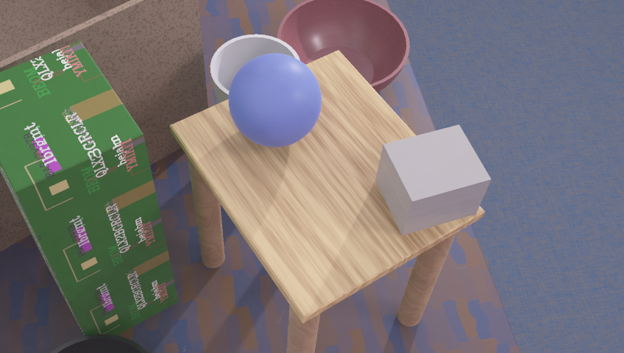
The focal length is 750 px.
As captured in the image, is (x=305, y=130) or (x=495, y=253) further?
(x=495, y=253)

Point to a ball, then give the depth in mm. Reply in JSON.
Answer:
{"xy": [274, 100], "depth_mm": 408}

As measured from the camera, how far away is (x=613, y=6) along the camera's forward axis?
2.110 m

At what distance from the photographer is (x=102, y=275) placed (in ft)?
1.541

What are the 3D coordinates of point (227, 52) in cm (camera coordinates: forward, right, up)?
(56.5, -6.3, 9.3)

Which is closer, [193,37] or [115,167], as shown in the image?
[115,167]

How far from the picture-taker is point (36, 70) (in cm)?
41.2

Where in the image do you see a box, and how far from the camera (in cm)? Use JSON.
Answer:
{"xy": [85, 190], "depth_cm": 39.8}

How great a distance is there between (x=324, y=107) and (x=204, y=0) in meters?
0.324

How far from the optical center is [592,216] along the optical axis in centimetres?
170.4

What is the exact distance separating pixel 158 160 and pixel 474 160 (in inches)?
12.18

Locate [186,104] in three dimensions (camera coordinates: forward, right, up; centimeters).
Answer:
(60.3, -10.0, 5.7)

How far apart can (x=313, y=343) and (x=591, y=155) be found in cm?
151.7

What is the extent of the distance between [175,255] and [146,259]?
0.305 feet

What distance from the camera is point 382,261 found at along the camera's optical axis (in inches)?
16.11

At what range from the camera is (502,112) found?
6.124 ft

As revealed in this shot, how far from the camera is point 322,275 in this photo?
40.2 cm

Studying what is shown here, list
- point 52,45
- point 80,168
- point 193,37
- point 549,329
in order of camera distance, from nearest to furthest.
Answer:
point 80,168 < point 52,45 < point 193,37 < point 549,329

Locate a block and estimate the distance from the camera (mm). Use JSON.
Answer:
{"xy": [431, 179], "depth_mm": 399}

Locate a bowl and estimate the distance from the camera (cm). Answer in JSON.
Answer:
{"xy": [350, 34], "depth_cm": 70.9}

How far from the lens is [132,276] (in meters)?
0.492
